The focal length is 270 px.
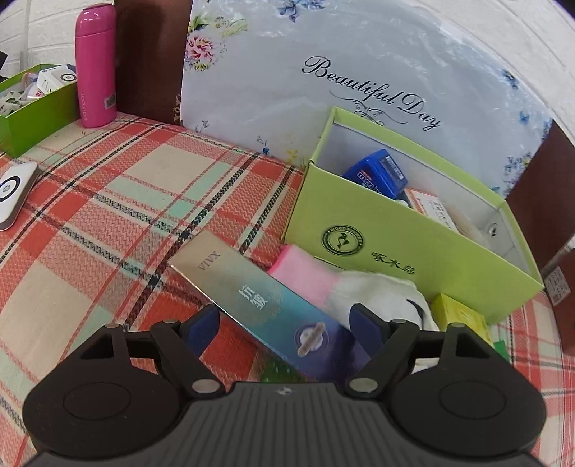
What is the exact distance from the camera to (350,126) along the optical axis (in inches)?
11.48

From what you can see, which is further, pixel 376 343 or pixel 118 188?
pixel 118 188

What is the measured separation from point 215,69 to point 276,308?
0.295 m

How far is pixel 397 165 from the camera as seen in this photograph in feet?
0.939

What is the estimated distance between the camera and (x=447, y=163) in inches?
11.04

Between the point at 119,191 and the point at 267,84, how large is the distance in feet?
0.684

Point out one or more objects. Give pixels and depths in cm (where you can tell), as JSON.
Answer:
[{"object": "blue box", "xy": [377, 174], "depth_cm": 25.8}, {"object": "pink bottle", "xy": [95, 65], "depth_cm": 23.8}, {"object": "green tray", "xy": [32, 104]}, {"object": "lime-green box", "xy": [403, 252], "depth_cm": 20.5}, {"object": "long silver-to-purple box", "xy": [266, 305], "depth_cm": 15.8}]

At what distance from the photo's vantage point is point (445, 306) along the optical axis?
0.206 meters

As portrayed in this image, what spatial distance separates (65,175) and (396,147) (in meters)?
0.394

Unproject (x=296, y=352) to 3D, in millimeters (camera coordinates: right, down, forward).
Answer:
(7, 61, 141)

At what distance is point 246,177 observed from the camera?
0.957ft

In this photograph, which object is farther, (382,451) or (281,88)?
(281,88)

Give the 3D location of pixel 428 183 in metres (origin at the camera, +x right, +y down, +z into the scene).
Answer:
(0.188, -0.078, 0.306)

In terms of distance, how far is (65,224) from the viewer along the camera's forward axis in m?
0.187

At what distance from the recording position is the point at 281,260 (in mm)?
212

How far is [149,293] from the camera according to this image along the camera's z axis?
17.9cm

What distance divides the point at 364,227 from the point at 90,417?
20.0cm
